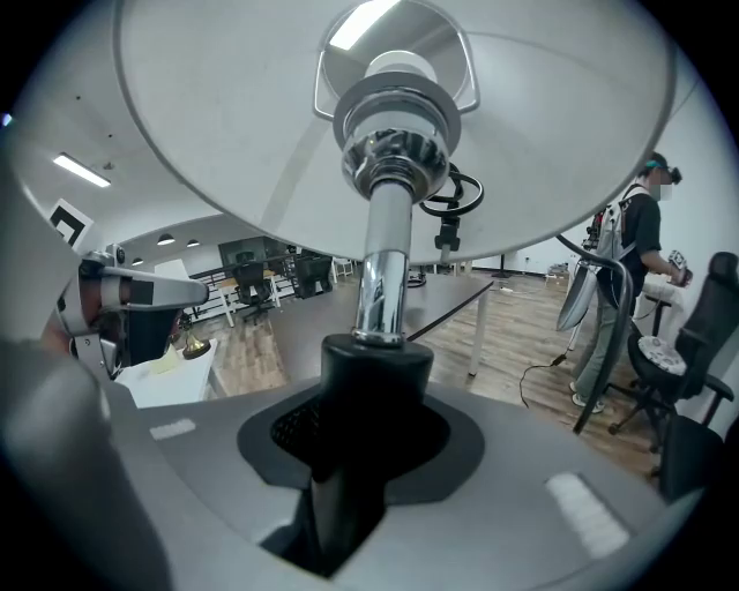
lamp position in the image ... 381,277
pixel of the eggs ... can't see any eggs
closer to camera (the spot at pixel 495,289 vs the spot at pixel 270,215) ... the spot at pixel 270,215
